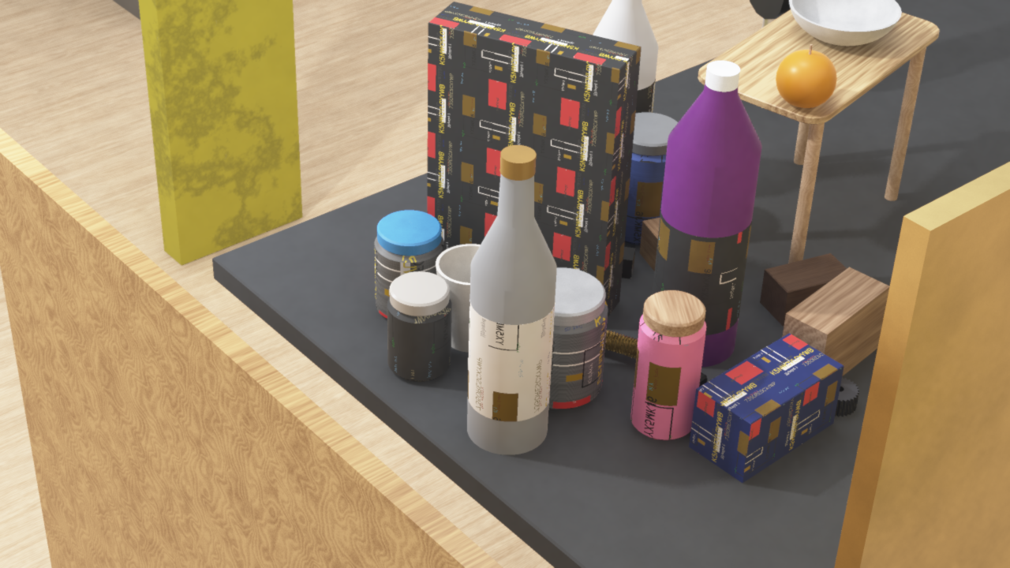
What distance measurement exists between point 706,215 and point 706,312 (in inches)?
4.38

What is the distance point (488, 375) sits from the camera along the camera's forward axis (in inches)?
60.10

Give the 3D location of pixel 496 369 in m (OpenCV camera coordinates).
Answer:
(-0.007, 0.077, 1.518)

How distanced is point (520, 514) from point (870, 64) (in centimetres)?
62.8

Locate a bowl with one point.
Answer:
[846,20]

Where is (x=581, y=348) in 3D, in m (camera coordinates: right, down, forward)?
(0.071, 0.060, 1.584)

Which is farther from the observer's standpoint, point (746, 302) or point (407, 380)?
point (746, 302)

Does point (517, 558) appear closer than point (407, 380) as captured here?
No

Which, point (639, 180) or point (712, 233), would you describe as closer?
point (712, 233)

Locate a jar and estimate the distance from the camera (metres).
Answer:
(667,364), 1.538 metres

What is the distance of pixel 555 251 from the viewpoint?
171.0 centimetres

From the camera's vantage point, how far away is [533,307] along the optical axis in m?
1.481

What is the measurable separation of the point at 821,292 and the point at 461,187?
374 mm

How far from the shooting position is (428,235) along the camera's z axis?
1.688 metres

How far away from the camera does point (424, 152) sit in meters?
3.460

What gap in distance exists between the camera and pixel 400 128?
3.538m

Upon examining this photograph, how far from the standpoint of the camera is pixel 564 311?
156.6cm

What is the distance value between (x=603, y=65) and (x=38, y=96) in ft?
7.566

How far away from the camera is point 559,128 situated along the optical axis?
5.347 ft
